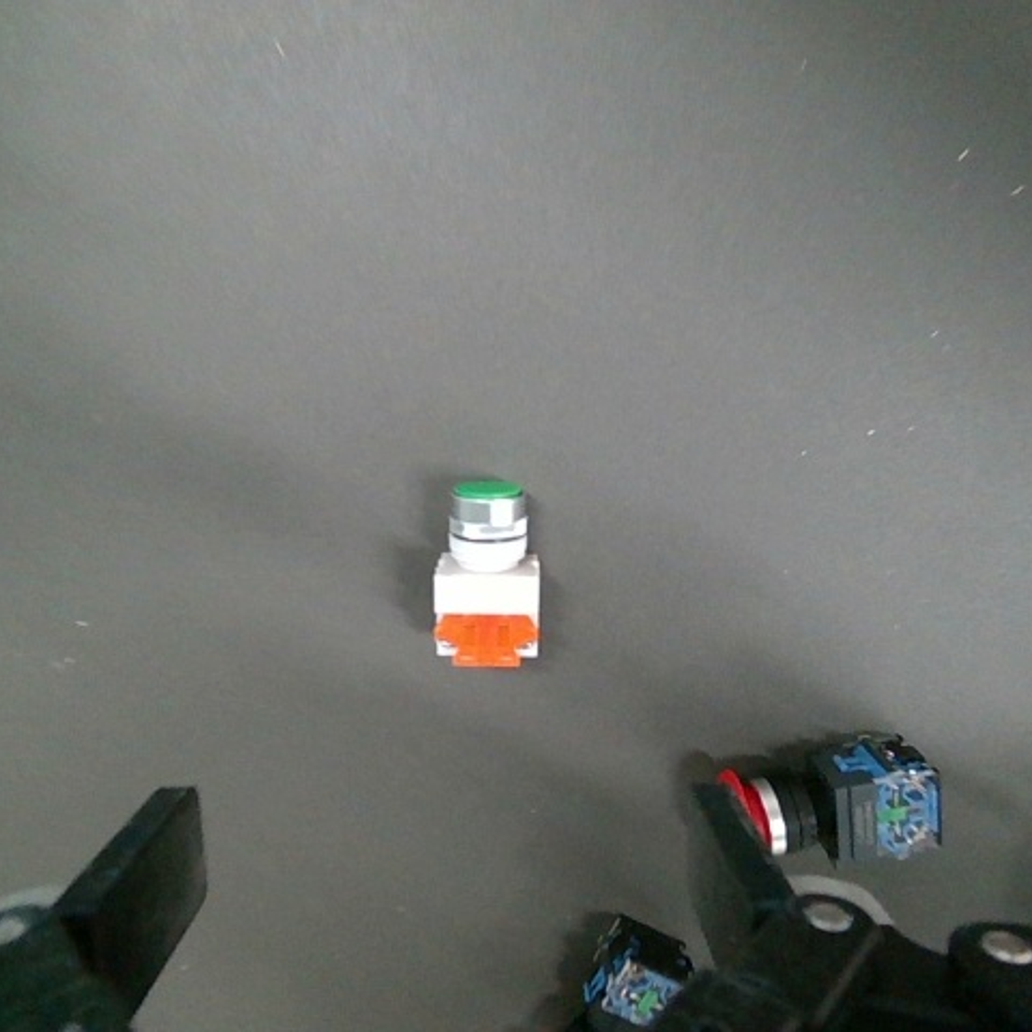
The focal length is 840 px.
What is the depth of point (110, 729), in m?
0.337
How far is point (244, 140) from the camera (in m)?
0.281
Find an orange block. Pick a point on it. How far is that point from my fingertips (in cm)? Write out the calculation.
Where the fingertips would meet: pixel (448, 840), depth ≈ 16.4 cm
Orange block: pixel (482, 639), depth ≈ 29.5 cm
Forward = object depth - fingertip depth = 29.5 - 16.4 = 13.1 cm
Right of the fingertips ≈ 0.4 cm
Down from the fingertips ≈ -2.2 cm
Total distance = sqrt(forward^2 + right^2 + down^2) = sqrt(13.1^2 + 0.4^2 + (-2.2)^2) = 13.3 cm
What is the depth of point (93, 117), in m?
0.279
